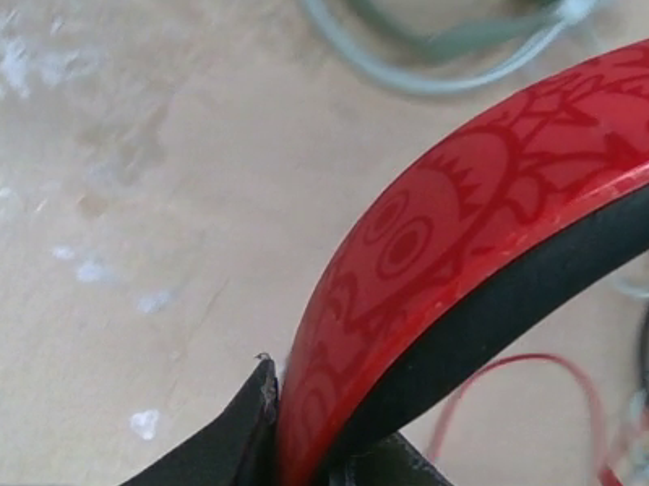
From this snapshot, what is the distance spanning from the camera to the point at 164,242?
0.40 meters

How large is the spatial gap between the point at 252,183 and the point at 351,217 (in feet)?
0.22

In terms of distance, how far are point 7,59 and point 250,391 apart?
12.41 inches

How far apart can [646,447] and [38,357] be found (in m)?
0.44

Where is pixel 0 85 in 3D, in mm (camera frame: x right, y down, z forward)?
(-169, -83, 373)

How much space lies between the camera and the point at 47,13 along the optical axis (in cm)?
37.9

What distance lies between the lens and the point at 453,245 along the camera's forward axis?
0.08 metres

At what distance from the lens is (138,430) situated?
40.0 centimetres

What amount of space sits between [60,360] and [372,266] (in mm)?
336

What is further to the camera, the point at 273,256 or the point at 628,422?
the point at 628,422

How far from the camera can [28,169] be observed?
37.8 centimetres

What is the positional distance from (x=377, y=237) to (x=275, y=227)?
330 millimetres

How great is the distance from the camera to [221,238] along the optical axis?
413 mm

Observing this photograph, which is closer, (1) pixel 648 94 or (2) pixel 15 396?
(1) pixel 648 94

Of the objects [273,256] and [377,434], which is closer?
[377,434]

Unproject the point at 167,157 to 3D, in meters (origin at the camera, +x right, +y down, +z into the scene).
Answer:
(-0.089, -0.048, 0.401)

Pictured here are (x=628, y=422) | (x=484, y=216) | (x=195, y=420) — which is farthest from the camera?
(x=628, y=422)

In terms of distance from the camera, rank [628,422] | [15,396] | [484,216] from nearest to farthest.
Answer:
1. [484,216]
2. [15,396]
3. [628,422]

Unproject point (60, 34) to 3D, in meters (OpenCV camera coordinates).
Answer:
(-0.141, -0.112, 0.382)

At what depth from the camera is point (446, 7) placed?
457mm

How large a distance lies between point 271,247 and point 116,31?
0.489 feet

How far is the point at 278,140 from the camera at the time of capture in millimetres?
422

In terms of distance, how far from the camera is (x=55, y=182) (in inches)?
15.05
